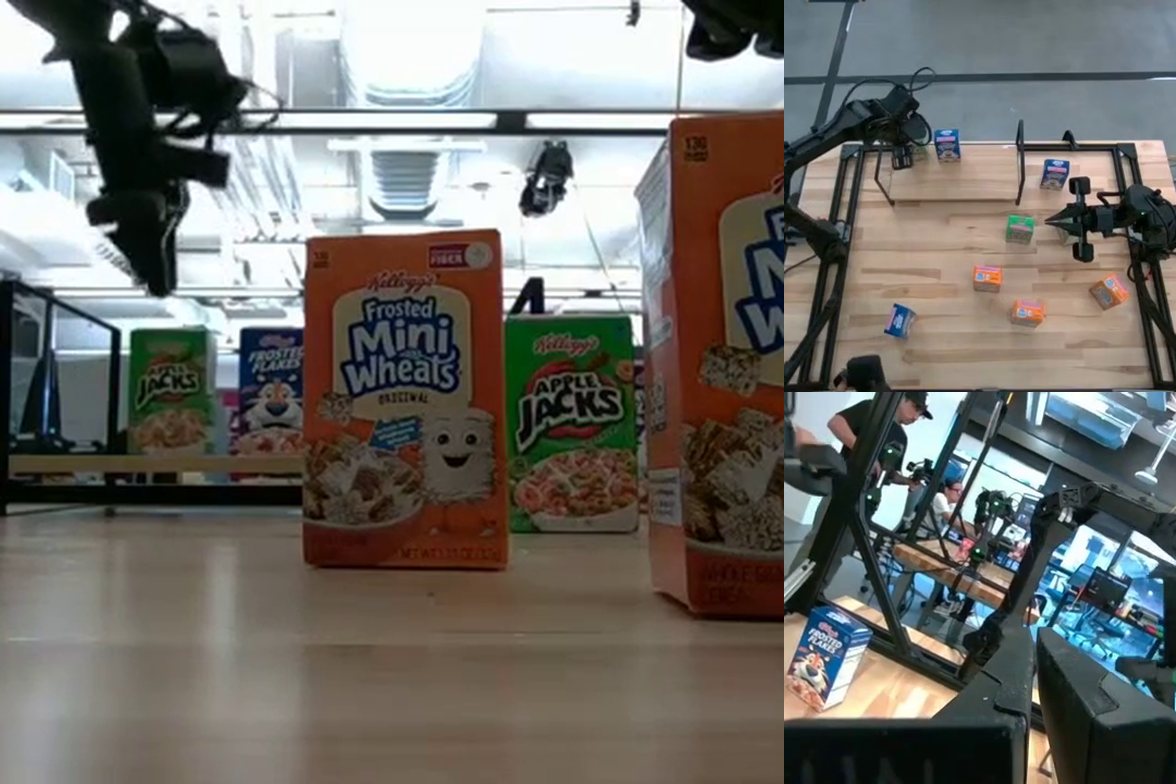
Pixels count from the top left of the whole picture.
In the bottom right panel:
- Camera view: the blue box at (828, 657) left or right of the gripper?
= left
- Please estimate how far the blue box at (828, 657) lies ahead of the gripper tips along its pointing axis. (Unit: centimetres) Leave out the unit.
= 30.3
